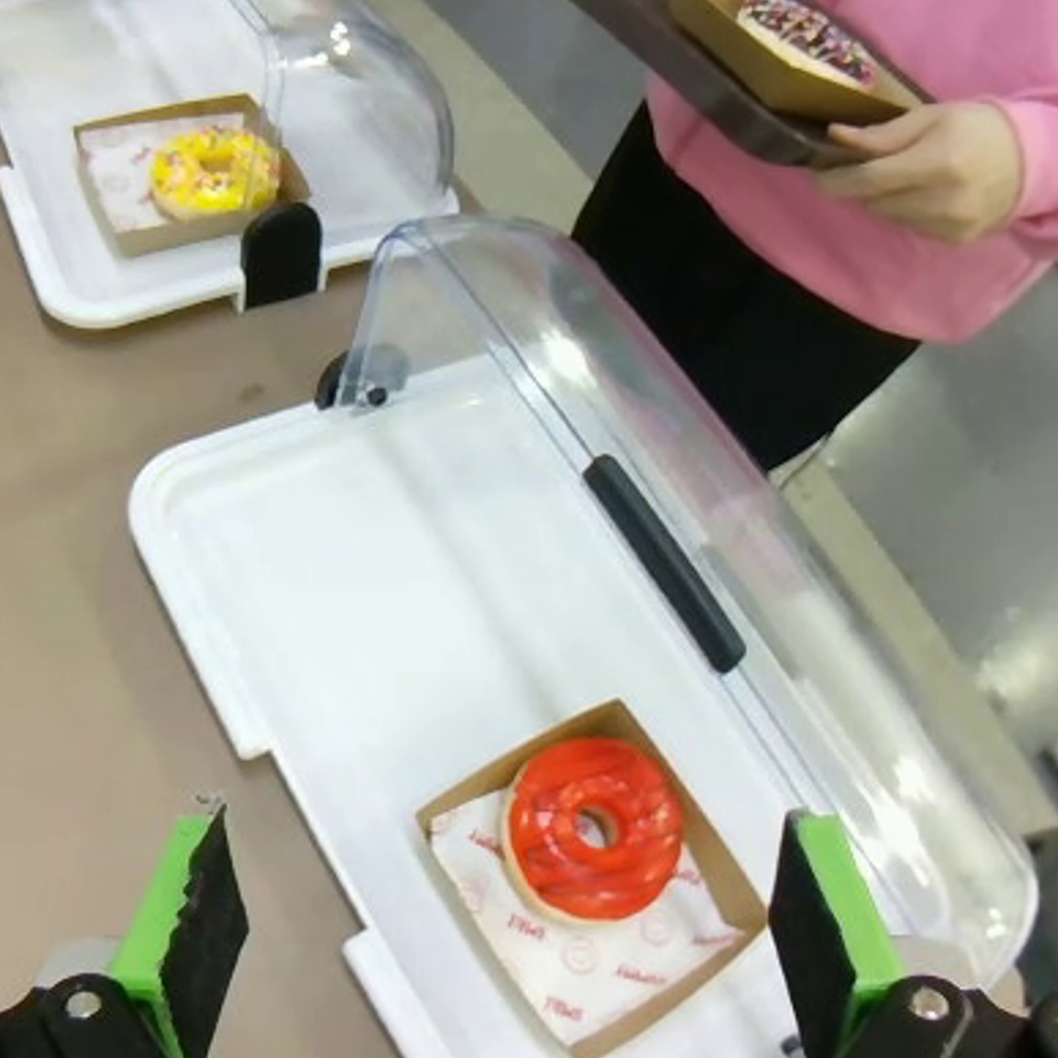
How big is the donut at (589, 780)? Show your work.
True size ≈ 8.9 cm
Edges: (593, 739), (593, 919)
Apparent size = 919 − 739 = 180 px
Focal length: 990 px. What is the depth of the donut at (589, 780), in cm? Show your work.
Depth = focal length × true size ÷ apparent size = 990 × 8.9 ÷ 180 = 49.0 cm
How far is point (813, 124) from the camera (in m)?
0.476
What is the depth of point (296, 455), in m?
0.560
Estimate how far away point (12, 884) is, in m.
0.418
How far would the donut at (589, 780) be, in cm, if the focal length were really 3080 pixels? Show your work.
Depth = focal length × true size ÷ apparent size = 3080 × 8.9 ÷ 180 = 152.3 cm
